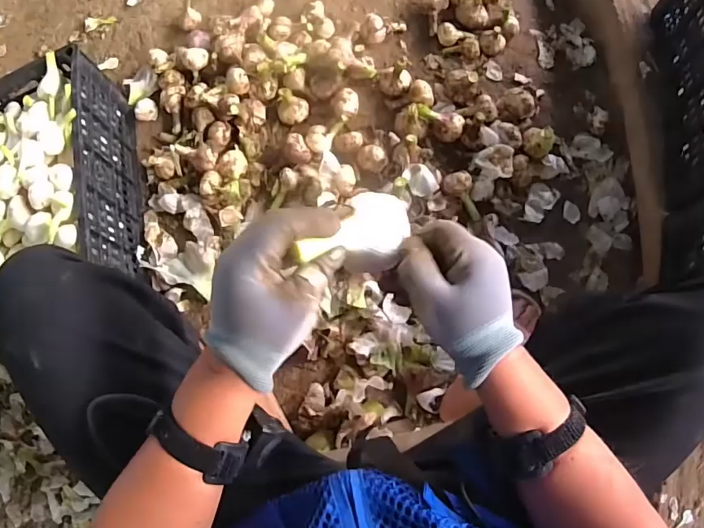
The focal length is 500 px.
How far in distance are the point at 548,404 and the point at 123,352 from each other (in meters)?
0.35

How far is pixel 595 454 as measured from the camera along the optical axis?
0.32 m

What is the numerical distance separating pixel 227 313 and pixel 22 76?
0.68 meters

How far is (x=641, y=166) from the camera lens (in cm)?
75.1

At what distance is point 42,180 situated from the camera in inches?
23.92

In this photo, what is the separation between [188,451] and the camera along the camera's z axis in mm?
326

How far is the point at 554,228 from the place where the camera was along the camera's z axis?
0.80 m

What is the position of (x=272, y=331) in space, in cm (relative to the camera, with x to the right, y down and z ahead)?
(-5.2, 4.4, 32.4)

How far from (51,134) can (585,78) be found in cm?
97.4

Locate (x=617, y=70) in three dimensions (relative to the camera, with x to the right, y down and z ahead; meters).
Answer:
(0.503, -0.362, 0.799)

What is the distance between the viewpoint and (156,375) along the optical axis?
421 mm

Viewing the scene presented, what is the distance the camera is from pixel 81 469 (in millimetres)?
388

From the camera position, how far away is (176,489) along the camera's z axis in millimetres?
317

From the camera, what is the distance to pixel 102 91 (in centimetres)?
75.1

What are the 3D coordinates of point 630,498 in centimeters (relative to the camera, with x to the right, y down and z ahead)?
(20.9, 18.0, 30.5)

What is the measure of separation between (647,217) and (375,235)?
59.4 centimetres
